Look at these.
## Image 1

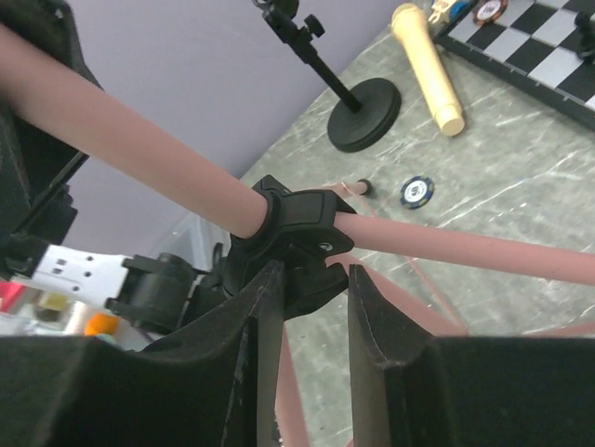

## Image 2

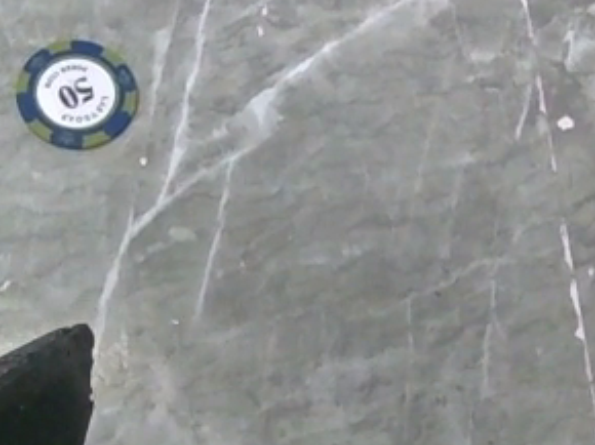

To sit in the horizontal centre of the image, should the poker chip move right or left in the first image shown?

Left

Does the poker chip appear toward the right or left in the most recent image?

Left

